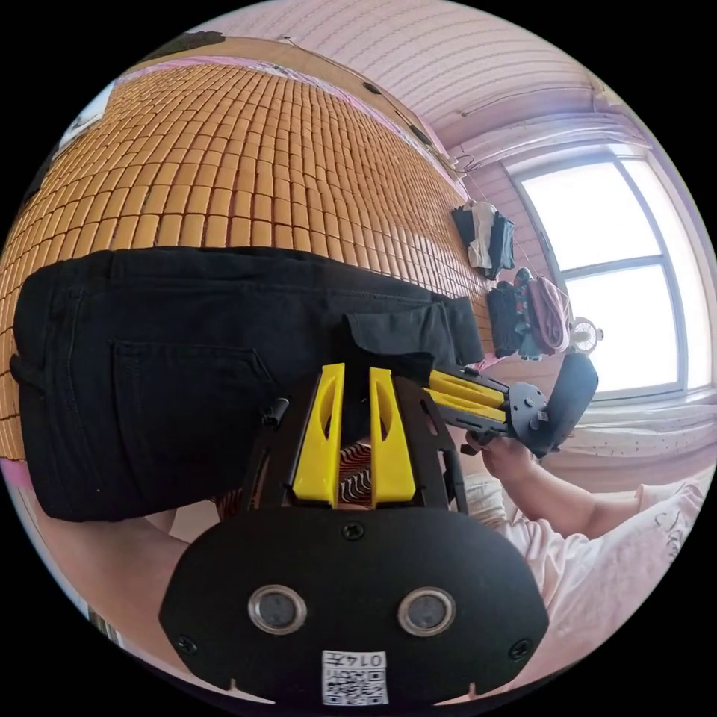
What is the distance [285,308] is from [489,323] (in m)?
0.846

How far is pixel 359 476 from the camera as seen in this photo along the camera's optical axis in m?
0.367

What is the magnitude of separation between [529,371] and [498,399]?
1.855 meters

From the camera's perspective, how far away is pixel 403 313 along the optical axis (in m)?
0.336

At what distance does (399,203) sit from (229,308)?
19.46 inches

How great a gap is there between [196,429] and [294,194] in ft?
1.033

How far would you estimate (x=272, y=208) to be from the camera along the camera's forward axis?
0.690 ft

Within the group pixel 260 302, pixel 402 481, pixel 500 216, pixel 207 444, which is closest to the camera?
pixel 402 481

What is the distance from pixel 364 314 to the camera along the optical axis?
0.273 m

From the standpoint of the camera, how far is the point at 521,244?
1.328 meters

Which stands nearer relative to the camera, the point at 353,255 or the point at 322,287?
the point at 322,287

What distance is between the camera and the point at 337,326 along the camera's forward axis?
24.1cm

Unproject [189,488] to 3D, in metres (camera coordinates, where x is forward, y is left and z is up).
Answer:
(0.121, 0.143, -0.102)

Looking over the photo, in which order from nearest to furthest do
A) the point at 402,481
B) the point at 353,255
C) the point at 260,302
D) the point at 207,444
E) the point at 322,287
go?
the point at 402,481 < the point at 207,444 < the point at 260,302 < the point at 322,287 < the point at 353,255

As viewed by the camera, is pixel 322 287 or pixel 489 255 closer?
pixel 322 287

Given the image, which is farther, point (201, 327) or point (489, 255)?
point (489, 255)

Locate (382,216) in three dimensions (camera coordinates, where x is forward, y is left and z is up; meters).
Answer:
(0.364, -0.042, 0.302)

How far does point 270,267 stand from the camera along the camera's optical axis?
18.8cm

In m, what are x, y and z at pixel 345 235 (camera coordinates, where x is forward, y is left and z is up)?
(0.292, 0.025, 0.203)

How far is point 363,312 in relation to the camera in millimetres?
275

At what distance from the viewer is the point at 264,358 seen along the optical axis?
7.18 inches

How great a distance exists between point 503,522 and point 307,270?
1.491 feet

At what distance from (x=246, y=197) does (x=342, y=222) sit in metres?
0.154
